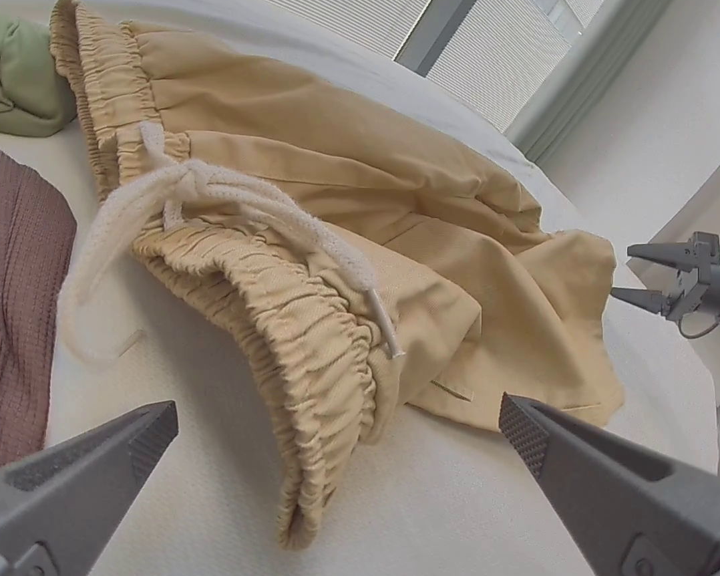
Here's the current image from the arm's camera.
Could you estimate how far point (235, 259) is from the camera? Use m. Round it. 0.09 m
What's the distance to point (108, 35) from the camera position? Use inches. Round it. 4 in
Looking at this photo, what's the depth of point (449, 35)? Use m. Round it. 1.13 m
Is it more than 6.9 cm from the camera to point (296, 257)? yes
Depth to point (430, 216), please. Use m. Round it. 0.24 m
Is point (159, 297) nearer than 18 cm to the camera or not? yes
